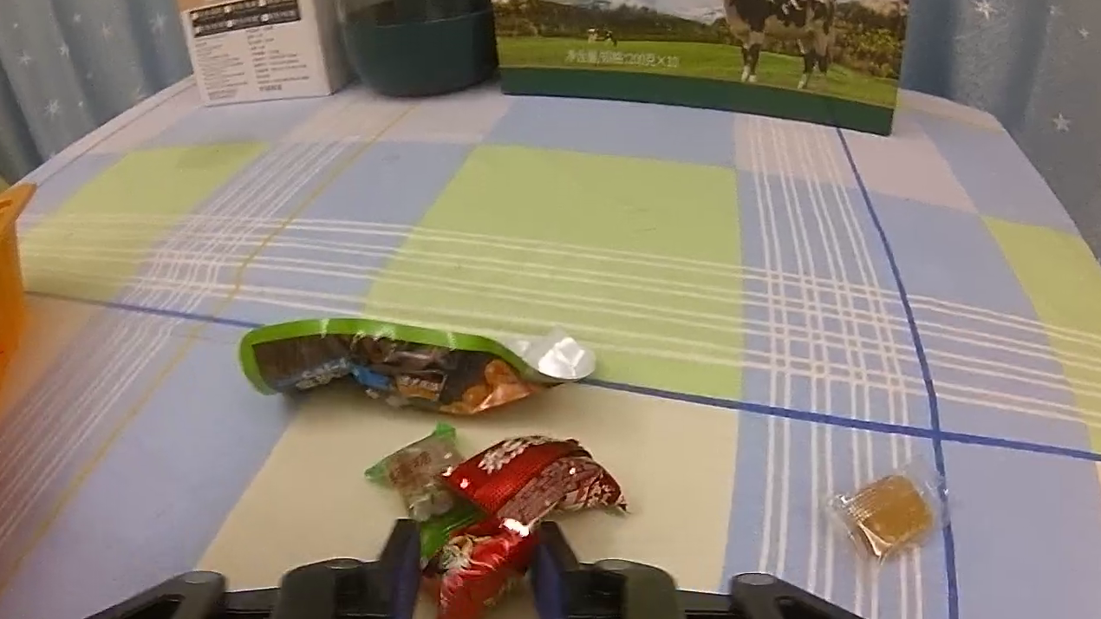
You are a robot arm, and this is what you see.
Q: If the photo were flipped upside down, which of the small red foil candy at (477,566) or the green-wrapped candy at (412,466) would end up nearer the top edge?
A: the small red foil candy
Q: In top-left-origin pixel coordinates, would checking whether the y of the small red foil candy at (477,566) exceeds the y of the green-wrapped candy at (412,466) return true?
A: yes
